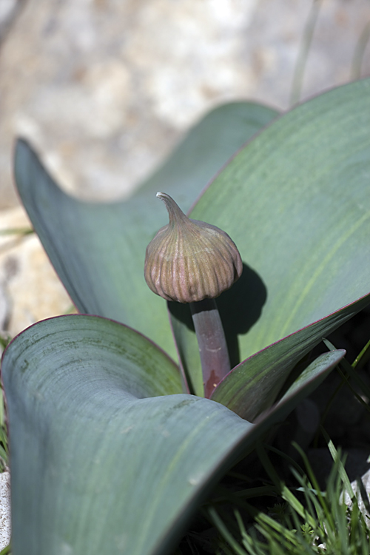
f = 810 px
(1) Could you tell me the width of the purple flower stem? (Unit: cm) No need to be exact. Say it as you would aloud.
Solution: one centimetre
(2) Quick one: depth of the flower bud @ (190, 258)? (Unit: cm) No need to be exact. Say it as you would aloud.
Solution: twenty-three centimetres
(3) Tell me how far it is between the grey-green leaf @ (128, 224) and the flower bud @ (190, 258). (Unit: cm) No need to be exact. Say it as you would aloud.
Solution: ten centimetres
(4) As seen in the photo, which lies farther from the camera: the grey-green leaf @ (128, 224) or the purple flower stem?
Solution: the grey-green leaf
